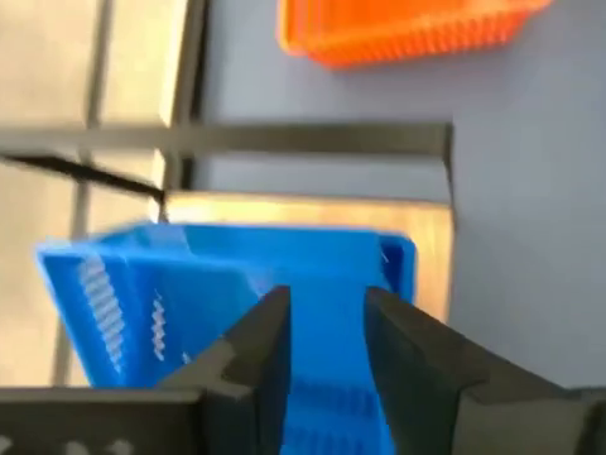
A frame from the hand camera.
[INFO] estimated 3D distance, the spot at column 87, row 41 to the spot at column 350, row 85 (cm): 152.4
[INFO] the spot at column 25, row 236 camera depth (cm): 150.9
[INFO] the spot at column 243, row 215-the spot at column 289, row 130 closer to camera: spot at column 289, row 130
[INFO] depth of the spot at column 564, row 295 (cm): 25.3
